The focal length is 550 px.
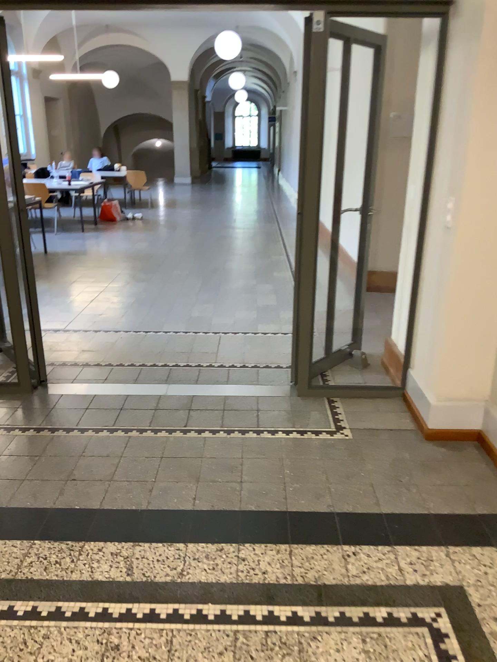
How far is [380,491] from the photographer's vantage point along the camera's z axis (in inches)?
97.5

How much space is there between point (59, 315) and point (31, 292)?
143 cm

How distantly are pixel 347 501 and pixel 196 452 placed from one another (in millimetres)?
803

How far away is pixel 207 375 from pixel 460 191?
76.2 inches

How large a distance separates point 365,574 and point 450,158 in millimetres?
1894

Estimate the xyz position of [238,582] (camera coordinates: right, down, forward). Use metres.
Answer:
(-0.03, 0.92, 1.97)

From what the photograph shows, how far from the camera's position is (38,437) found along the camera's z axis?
291 cm

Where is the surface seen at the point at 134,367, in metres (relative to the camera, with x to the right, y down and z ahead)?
(-0.77, 0.30, 3.77)

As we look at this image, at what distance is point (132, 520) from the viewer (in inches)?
89.2

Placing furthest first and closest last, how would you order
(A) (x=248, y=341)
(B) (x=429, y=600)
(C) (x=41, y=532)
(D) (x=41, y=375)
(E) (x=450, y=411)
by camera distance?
(A) (x=248, y=341) > (D) (x=41, y=375) > (E) (x=450, y=411) > (C) (x=41, y=532) > (B) (x=429, y=600)

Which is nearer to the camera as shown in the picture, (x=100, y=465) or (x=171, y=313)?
(x=100, y=465)

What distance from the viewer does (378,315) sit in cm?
500

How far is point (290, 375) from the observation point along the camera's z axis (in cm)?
354

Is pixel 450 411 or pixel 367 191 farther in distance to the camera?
pixel 367 191

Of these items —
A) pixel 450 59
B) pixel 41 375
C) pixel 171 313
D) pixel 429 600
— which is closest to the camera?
pixel 429 600

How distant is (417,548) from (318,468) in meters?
0.63

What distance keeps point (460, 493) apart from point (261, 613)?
1118 mm

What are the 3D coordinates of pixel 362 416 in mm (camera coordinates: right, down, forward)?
(656, 529, 3141)

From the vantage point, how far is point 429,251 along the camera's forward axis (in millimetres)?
2977

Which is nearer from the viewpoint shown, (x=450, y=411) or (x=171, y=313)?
(x=450, y=411)

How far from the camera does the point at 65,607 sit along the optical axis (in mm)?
1849

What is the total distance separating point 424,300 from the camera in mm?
3047

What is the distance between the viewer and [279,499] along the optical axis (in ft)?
7.93
